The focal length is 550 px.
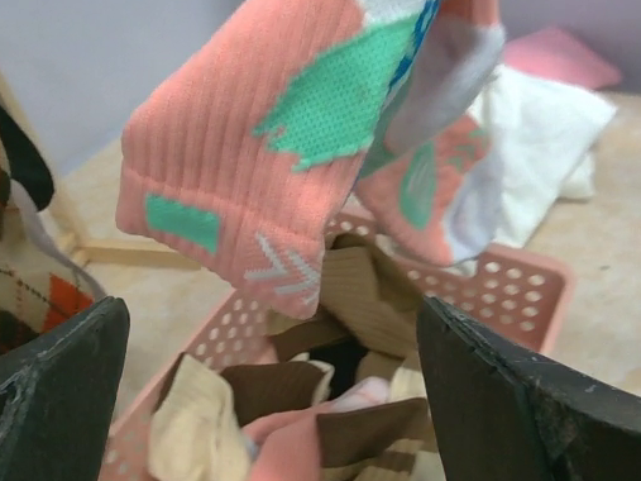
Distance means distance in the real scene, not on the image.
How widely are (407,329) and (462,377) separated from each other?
0.301 metres

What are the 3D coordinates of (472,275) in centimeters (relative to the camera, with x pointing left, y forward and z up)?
(-11.0, 41.4, -2.6)

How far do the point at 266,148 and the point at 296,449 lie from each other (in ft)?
0.804

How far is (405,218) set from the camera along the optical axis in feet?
0.912

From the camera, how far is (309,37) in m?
0.121

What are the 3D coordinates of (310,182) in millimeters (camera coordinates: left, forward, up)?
(3, 133, 14)

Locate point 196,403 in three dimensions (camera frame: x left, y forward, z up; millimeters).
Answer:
(82, 354, -107)

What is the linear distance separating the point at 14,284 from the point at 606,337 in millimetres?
406

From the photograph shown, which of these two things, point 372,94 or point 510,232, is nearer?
point 372,94

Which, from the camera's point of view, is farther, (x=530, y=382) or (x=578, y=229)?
(x=578, y=229)

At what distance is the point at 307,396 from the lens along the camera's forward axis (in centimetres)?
37.3

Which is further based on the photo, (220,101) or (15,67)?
(15,67)

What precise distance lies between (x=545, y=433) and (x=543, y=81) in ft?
1.846

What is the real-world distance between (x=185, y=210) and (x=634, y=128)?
601mm

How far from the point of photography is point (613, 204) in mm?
529

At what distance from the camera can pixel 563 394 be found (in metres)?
0.086

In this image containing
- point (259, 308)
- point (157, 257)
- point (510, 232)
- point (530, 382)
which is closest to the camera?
point (530, 382)

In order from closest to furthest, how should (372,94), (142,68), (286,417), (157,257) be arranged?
(372,94)
(286,417)
(157,257)
(142,68)

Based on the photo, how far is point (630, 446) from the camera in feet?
0.213

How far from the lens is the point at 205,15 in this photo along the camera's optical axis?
0.853m

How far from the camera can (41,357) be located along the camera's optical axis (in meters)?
0.095

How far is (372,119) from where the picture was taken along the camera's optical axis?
130 mm

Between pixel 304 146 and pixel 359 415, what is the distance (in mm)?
217
